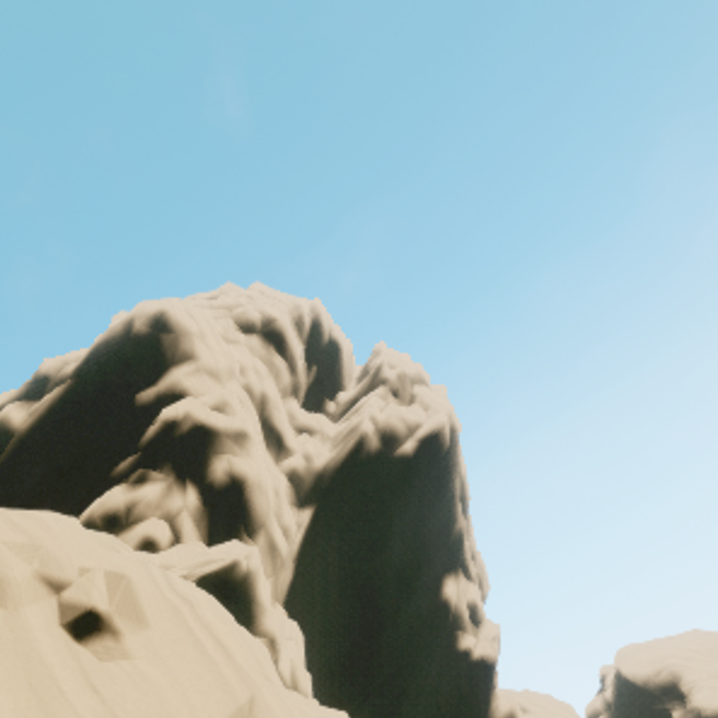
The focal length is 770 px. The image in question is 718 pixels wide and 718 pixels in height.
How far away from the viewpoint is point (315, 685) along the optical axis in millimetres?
32825

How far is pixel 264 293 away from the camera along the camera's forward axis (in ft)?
139

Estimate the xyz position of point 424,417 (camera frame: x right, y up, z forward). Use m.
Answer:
(3.04, -3.18, 40.08)

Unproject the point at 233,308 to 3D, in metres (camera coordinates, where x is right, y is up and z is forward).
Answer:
(-6.56, 2.37, 39.20)

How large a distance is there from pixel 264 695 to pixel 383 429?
26049mm

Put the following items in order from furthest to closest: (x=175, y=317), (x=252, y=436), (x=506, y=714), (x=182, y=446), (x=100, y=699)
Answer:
(x=506, y=714) → (x=175, y=317) → (x=252, y=436) → (x=182, y=446) → (x=100, y=699)

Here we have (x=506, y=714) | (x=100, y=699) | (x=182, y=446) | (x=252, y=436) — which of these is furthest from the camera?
(x=506, y=714)

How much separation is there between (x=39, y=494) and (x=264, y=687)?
59.7 feet

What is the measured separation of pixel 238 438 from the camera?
2985 centimetres

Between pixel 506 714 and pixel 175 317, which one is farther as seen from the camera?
pixel 506 714

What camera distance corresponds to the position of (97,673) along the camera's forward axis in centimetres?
1052

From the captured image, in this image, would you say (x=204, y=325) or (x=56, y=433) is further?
(x=204, y=325)

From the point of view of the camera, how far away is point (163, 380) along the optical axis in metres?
30.8

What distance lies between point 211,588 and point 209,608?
5883 millimetres

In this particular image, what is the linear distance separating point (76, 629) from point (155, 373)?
20.8 m

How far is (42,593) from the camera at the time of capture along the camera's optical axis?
11280 mm

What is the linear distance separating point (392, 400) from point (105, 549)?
27.3 metres

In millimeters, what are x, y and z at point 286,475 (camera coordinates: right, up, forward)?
(-3388, -5298, 34029)

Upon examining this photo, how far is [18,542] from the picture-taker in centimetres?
1170

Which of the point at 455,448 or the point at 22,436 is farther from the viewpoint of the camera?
the point at 455,448

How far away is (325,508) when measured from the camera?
3477 cm

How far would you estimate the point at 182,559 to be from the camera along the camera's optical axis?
20.6 metres

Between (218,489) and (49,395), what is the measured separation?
839 cm
